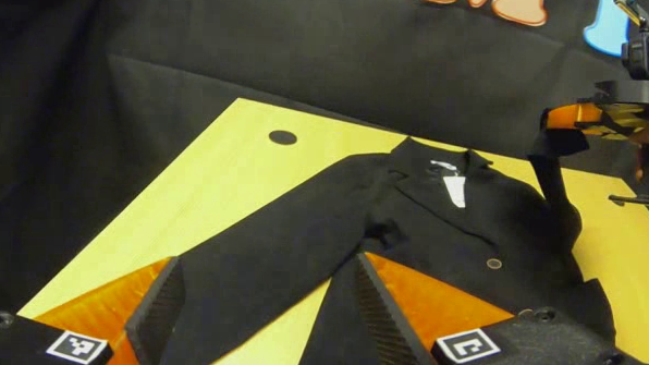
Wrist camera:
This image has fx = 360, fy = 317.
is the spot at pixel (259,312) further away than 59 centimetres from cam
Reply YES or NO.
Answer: NO
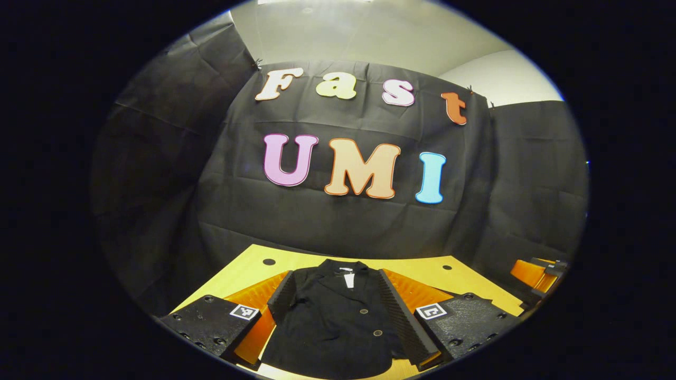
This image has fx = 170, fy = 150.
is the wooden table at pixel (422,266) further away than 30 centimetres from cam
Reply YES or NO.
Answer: YES
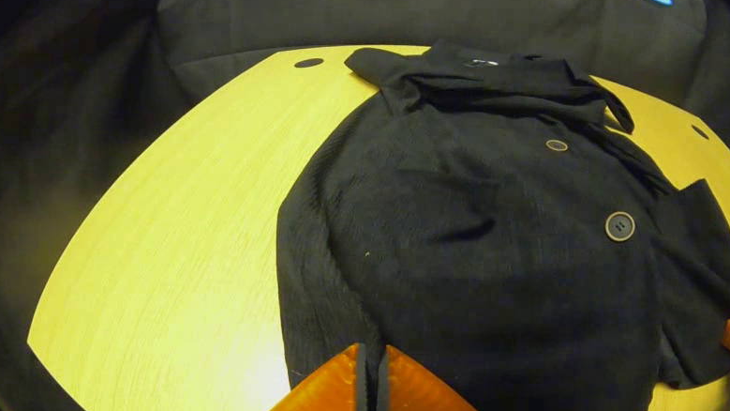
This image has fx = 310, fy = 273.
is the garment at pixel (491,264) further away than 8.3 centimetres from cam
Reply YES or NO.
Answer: YES
